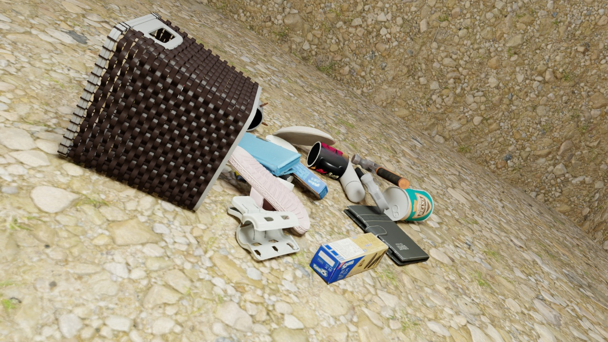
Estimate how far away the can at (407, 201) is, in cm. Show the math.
Opposite edges: (387, 203), (433, 204)
Actual size: about 13.7 cm
Size in pixels = sqrt((433 - 387)^2 + (204 - 203)^2) = 46 px
Focal length: about 440 px
Distance from the camera = focal length * actual size / size in pixels = 440 * 13.7 / 46 = 131.0 cm
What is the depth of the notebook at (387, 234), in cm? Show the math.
Opposite edges: (356, 205), (415, 262)
Actual size: about 21.5 cm
Size in pixels = sqrt((415 - 356)^2 + (262 - 205)^2) = 82 px
Distance from the camera = focal length * actual size / size in pixels = 440 * 21.5 / 82 = 115.4 cm
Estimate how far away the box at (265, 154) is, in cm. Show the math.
Opposite edges: (238, 143), (294, 166)
Actual size: about 14.5 cm
Size in pixels = sqrt((294 - 238)^2 + (166 - 143)^2) = 61 px
Distance from the camera = focal length * actual size / size in pixels = 440 * 14.5 / 61 = 104.6 cm
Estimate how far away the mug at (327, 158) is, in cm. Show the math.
Opposite edges: (309, 152), (346, 169)
Actual size: about 11.9 cm
Size in pixels = sqrt((346 - 309)^2 + (169 - 152)^2) = 41 px
Distance from the camera = focal length * actual size / size in pixels = 440 * 11.9 / 41 = 127.7 cm
